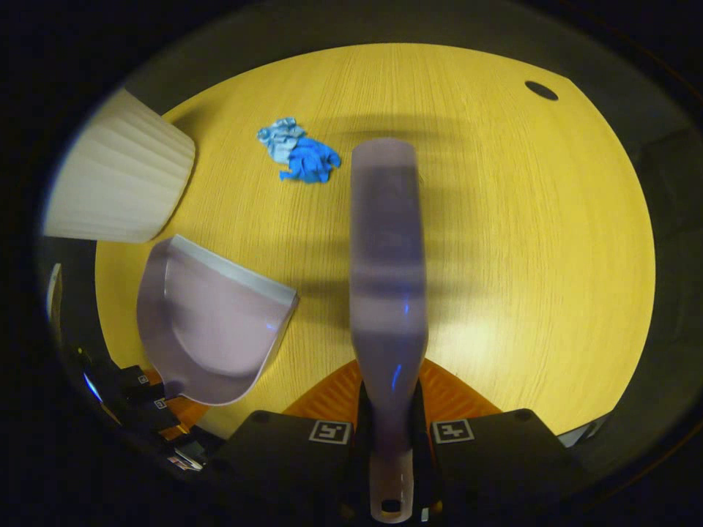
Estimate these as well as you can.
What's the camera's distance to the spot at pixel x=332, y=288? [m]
0.174 m
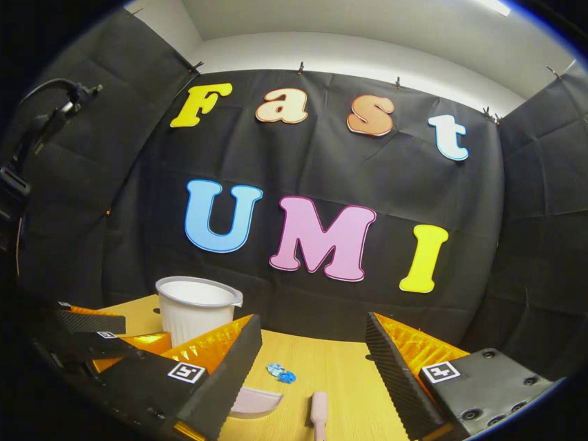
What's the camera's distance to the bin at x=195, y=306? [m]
0.416 m
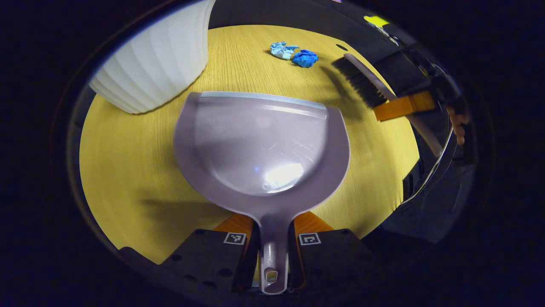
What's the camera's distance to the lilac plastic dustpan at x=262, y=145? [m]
0.163 m
